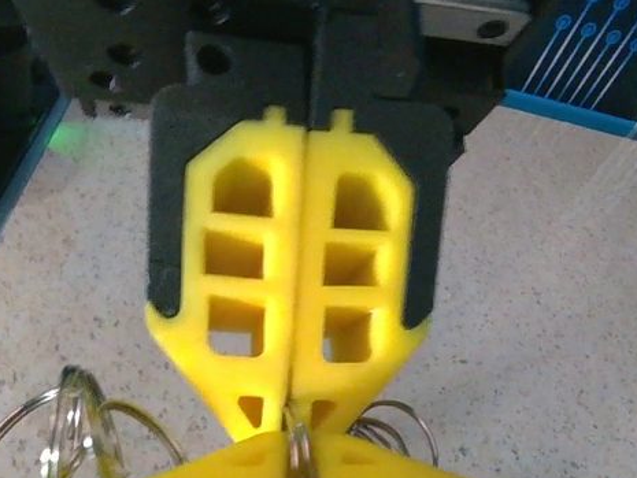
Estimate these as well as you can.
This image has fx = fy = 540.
Estimate the real-world distance between the spot at pixel 459,81 and the spot at pixel 473,388. I get 25.7 centimeters.
Estimate the real-world distance between the spot at pixel 158,125 and the spot at pixel 293,344. I get 4.3 centimeters.
Estimate the real-world distance between the spot at pixel 428,354 and the spot at pixel 33,232. I get 25.9 centimeters.
Depth to the spot at pixel 158,125, please. Roughly 8.7 centimeters from the viewpoint.
Camera distance of the spot at pixel 459,81? Somewhere near 12.4 centimeters.
Answer this for the image: the spot at pixel 378,55 closer to the camera than the spot at pixel 428,354? Yes
distance camera the spot at pixel 33,232 It's roughly 32.1 centimeters from the lens.
